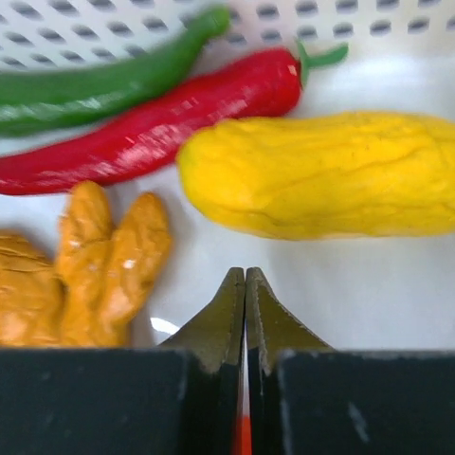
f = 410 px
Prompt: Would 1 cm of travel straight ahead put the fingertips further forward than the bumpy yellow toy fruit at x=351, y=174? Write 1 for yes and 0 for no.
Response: 0

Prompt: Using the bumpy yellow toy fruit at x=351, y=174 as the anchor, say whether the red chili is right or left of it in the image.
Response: left

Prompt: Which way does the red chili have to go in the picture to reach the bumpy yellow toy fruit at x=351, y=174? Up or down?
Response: down

